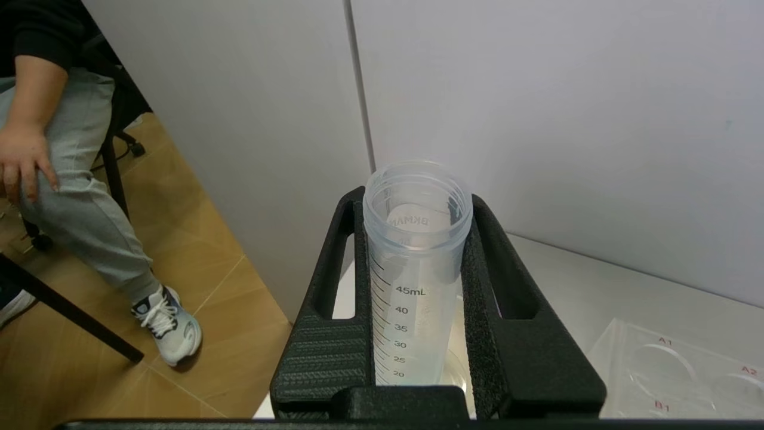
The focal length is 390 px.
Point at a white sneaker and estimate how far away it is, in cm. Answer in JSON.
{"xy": [171, 325], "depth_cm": 117.7}
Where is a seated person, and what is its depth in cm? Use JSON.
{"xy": [59, 161], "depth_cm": 93.0}
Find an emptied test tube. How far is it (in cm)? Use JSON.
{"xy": [415, 262], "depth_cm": 10.9}
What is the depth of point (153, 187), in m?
1.776
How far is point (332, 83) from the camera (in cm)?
35.3
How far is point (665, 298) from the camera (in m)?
0.298
